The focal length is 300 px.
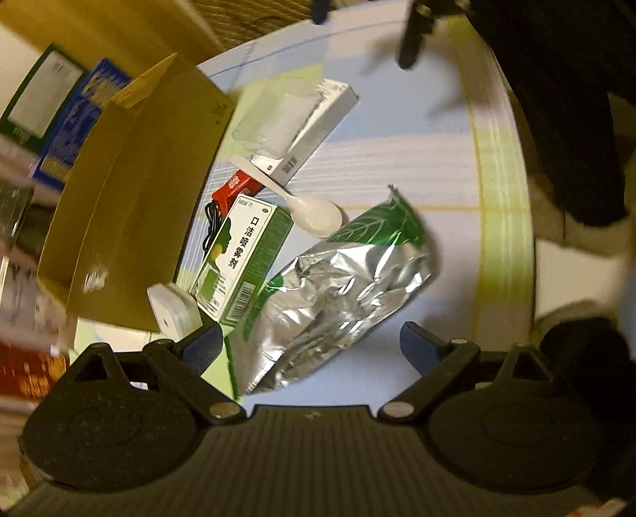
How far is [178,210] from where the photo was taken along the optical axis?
0.32 m

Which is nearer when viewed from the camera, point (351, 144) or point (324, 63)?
point (351, 144)

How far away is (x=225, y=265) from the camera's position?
0.833 ft

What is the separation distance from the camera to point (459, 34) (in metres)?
0.26

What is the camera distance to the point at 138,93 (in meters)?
0.36

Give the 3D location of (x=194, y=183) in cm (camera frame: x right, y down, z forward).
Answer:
(-14.7, -8.8, 33.6)

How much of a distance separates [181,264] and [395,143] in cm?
27.3

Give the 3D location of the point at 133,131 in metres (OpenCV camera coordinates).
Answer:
(-0.191, -0.130, 0.249)

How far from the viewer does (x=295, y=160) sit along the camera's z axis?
0.28 m

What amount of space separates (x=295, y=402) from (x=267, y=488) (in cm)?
19.8

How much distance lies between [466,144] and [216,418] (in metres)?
0.27

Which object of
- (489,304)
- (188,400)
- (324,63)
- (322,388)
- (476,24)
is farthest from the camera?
(324,63)

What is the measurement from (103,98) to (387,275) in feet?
1.99

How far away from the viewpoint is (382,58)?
30.3 cm

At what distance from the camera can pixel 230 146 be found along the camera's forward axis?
36.3 cm

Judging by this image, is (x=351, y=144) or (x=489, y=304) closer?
(x=489, y=304)

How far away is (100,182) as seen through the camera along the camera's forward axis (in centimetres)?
38.4

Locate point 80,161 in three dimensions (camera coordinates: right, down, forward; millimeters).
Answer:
(-374, -150, 346)

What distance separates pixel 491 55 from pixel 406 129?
157 mm

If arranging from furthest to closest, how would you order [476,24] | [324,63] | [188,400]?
[324,63]
[476,24]
[188,400]

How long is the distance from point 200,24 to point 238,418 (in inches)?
44.39

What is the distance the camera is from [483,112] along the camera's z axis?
0.23m

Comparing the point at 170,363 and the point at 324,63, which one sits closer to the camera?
the point at 170,363
